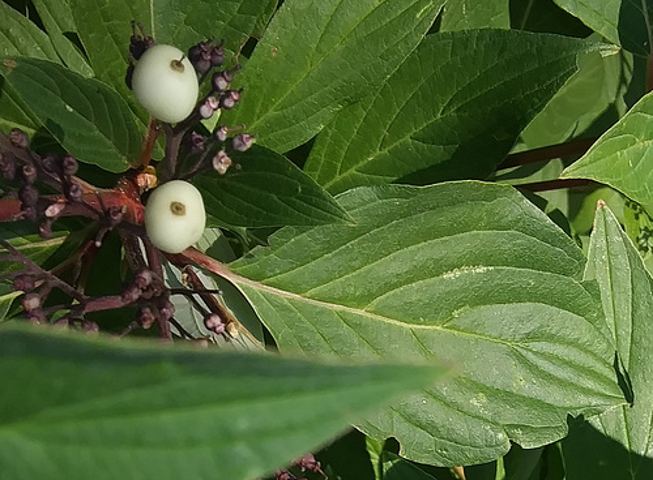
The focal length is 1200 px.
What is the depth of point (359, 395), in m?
0.070
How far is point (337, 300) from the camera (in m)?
0.137
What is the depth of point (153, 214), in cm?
11.4
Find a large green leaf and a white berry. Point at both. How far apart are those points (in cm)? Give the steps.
Large green leaf: at (443, 311), depth ≈ 13.7 cm
White berry: at (165, 84), depth ≈ 11.4 cm
Difference across the image ≈ 3.7 cm
Depth difference = 13.7 − 11.4 = 2.3 cm
Distance = √(difference across the image² + depth difference²) = √(3.7² + 2.3²) = 4.4 cm
